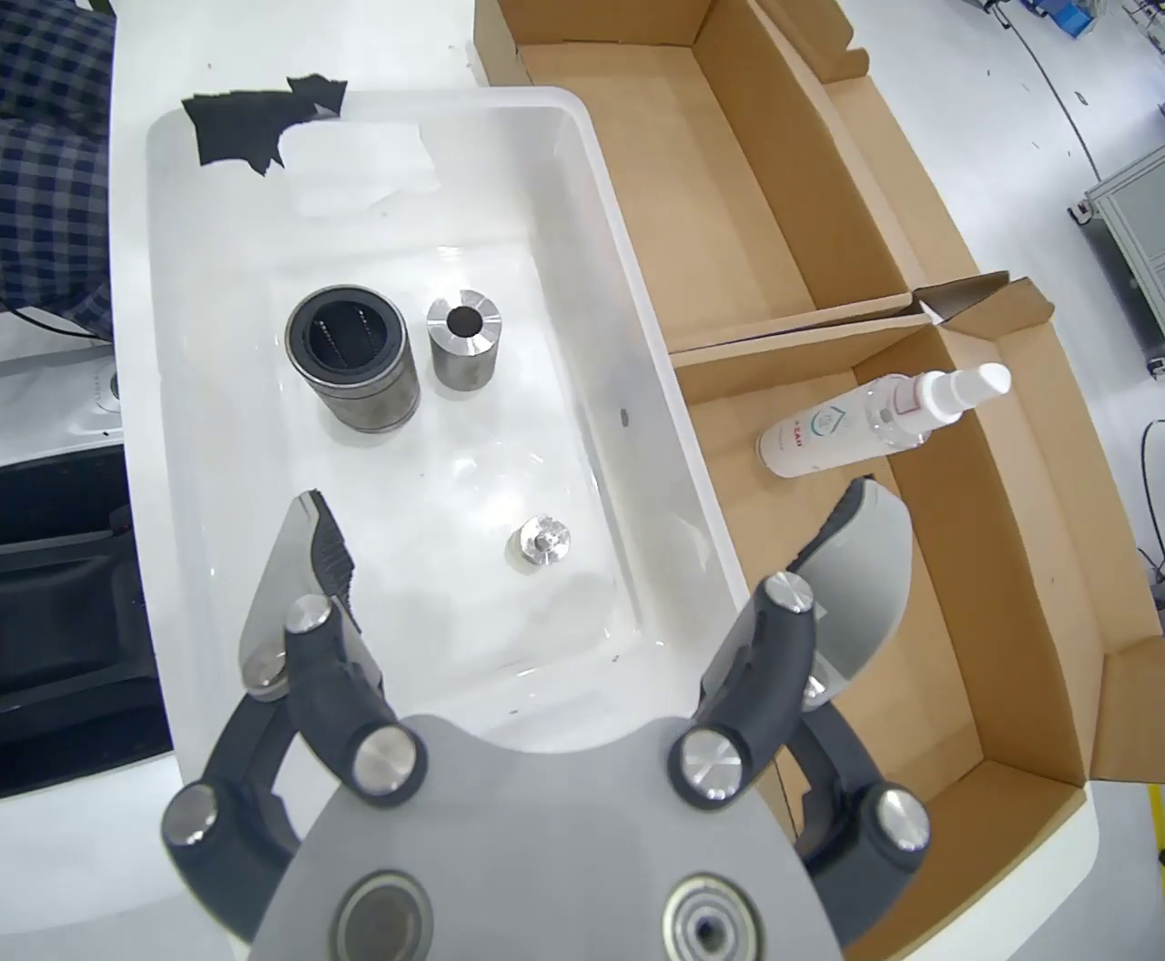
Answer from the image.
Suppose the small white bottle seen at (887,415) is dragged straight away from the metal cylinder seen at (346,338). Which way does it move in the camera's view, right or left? right
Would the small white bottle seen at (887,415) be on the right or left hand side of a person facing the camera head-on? left
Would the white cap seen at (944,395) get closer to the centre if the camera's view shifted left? no
